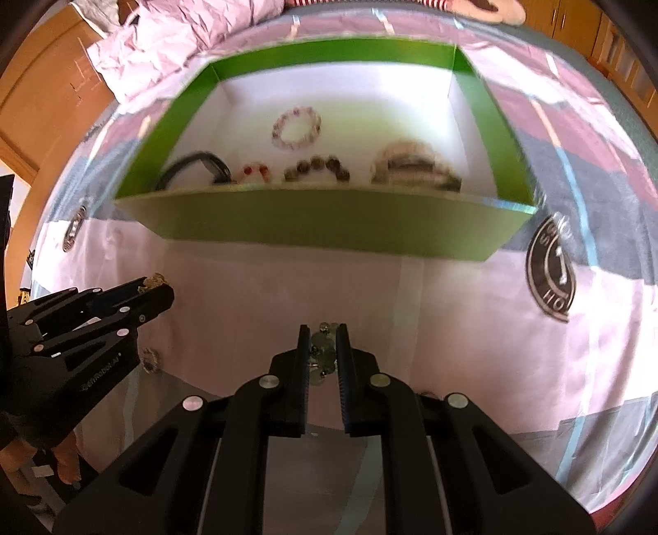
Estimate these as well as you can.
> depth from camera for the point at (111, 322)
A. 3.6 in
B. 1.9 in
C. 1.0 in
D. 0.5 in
A
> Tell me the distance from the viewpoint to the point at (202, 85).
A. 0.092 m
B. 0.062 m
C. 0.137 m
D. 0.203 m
D
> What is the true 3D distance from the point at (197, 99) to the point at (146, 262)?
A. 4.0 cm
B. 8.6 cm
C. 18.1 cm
C
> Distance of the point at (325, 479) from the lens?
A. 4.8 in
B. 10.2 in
A
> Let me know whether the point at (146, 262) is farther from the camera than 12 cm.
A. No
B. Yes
B
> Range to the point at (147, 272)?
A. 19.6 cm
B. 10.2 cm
A
